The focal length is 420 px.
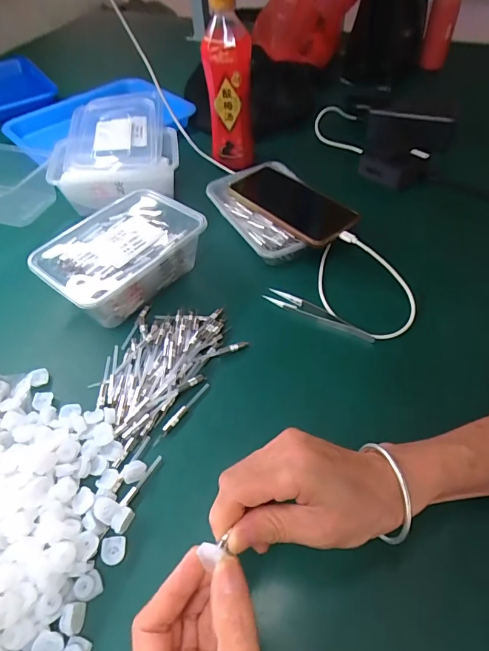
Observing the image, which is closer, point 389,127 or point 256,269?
point 256,269

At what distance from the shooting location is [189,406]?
389mm

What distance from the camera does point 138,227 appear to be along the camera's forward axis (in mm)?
464

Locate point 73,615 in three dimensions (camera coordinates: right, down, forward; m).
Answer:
(-0.116, 0.197, 0.286)

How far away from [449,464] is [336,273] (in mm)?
280

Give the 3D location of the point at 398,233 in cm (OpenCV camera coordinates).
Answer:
(21.6, -13.0, 59.1)

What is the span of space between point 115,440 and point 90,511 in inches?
2.38

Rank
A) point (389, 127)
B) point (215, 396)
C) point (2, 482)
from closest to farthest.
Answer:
point (2, 482)
point (215, 396)
point (389, 127)

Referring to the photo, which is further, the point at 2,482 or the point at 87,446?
the point at 87,446

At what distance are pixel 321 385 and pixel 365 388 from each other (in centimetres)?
4.3

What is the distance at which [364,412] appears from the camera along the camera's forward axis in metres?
0.421

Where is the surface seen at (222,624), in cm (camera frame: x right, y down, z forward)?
(-1.0, 14.5, 20.4)

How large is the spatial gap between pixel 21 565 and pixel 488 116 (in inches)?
52.29

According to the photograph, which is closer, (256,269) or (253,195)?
(256,269)

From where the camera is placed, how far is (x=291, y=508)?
0.248 meters

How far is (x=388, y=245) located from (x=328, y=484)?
44.3 cm

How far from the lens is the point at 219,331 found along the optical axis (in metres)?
0.441

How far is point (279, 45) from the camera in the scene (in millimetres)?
881

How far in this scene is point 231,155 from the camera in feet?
2.079

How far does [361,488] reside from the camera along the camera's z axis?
0.246 metres

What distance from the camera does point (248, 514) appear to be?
0.241m

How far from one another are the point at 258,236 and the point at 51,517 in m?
0.354

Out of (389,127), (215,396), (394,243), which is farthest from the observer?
(389,127)
